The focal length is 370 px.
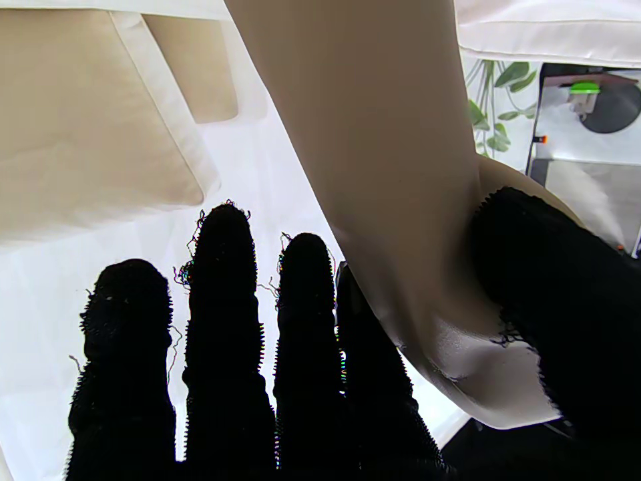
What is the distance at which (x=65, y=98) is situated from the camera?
347mm

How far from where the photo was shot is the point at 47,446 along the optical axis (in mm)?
378

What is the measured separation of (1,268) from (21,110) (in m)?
0.150

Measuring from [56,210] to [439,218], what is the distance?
15.38 inches

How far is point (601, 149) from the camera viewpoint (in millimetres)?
2589

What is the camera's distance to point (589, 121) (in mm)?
2544

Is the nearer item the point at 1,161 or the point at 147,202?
the point at 1,161

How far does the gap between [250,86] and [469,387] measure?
469 millimetres

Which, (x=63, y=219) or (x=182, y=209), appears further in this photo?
(x=182, y=209)

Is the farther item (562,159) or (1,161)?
(562,159)

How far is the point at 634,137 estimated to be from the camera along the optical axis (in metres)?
2.417

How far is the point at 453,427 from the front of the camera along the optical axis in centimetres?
115.6

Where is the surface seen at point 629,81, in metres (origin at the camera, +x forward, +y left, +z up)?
(2.239, -1.865, 0.961)

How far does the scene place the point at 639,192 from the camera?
2536mm

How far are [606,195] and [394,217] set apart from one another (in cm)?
329.3

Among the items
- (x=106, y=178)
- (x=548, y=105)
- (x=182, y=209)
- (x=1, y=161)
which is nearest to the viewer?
(x=1, y=161)

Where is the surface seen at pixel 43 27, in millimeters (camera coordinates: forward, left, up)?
(333, 264, 203)

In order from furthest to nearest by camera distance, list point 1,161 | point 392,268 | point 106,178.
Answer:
point 106,178, point 1,161, point 392,268

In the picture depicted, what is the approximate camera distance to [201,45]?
0.431 m

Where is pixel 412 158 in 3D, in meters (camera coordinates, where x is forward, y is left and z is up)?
(0.086, -0.021, 0.019)

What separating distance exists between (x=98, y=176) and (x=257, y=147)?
202 millimetres

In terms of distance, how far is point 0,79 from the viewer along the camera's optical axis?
31.6 centimetres

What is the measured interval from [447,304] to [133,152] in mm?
394
